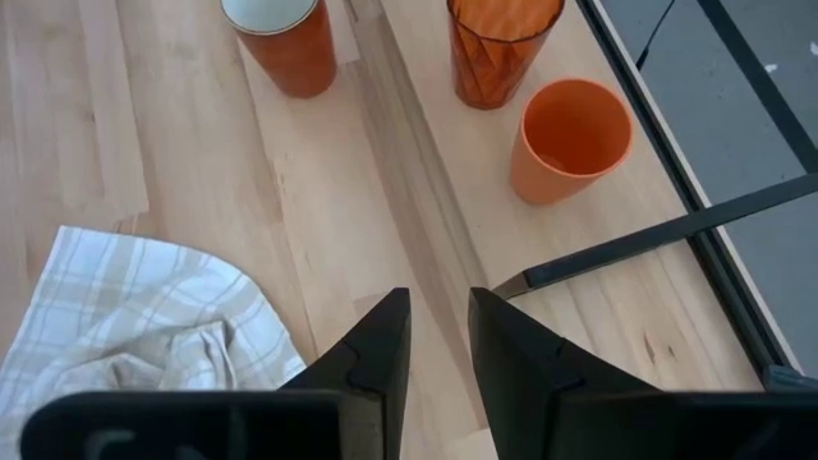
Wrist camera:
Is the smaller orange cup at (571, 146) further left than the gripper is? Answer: no
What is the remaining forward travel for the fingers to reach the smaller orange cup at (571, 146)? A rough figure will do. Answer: about 0.27 metres
